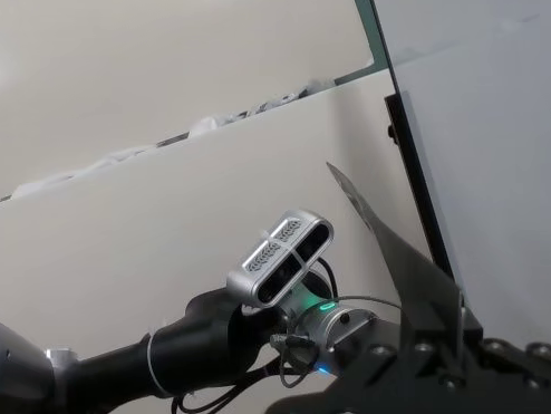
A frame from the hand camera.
How distant is the spot at [162, 195] from the spot at [191, 228]?
(a) 3.4 cm
(b) 7.0 cm
(c) 1.6 cm
(d) 0.8 cm
(b) 7.0 cm
Guess how far the spot at [162, 195] is from the lens.
(a) 227.4 cm
(b) 50.8 cm
(c) 107.5 cm
(c) 107.5 cm
Answer this for the image: the spot at [7, 45] closer to the camera than the spot at [382, 273]?
(a) No
(b) Yes
(a) No
Has the spot at [183, 376] got more than 100 cm of space between it and the camera?
(a) No
(b) Yes
(a) No
Roughly how far is the spot at [382, 273] from the spot at [183, 376] in the actual scene?
(a) 50.5 cm
(b) 74.2 cm
(a) 50.5 cm
Between the spot at [377, 310] and the spot at [233, 309], what's the distance?
(a) 48.6 cm
(b) 25.2 cm
(a) 48.6 cm
Who is nearer to the camera, the spot at [377, 310] or the spot at [233, 309]?
(a) the spot at [233, 309]
(b) the spot at [377, 310]
(a) the spot at [233, 309]
Estimate the distance from the camera to the spot at [191, 228].
(a) 165.2 cm
(b) 254.5 cm
(c) 392.2 cm
(d) 107.2 cm
(d) 107.2 cm
